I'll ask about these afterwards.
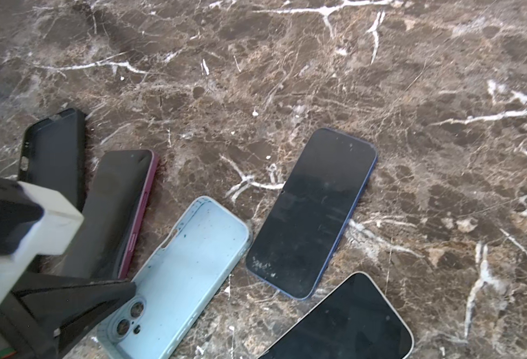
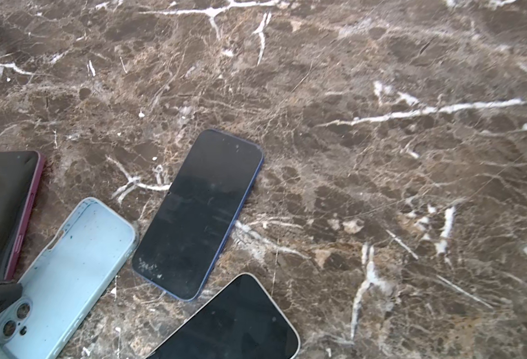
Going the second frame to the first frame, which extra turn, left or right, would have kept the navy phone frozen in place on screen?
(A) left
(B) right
B
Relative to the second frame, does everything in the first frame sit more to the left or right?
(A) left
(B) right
B
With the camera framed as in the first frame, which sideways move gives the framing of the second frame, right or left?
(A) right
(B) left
A
